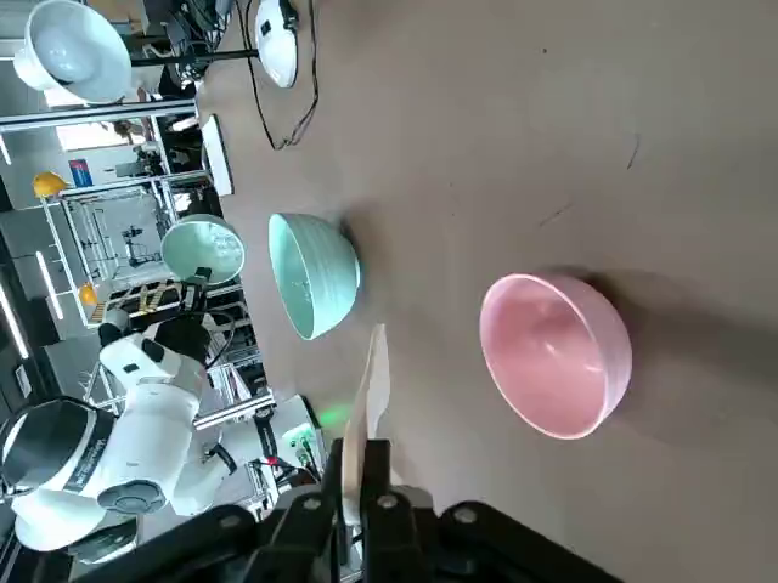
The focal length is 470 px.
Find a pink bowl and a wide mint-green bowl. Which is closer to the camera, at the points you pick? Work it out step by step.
Pink bowl: at (554, 340), depth ≈ 36.7 cm
Wide mint-green bowl: at (314, 260), depth ≈ 62.8 cm
Depths: 36.7 < 62.8
Closer to the camera: pink bowl
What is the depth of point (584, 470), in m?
0.40
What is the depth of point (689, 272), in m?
0.27
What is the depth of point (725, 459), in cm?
28.3
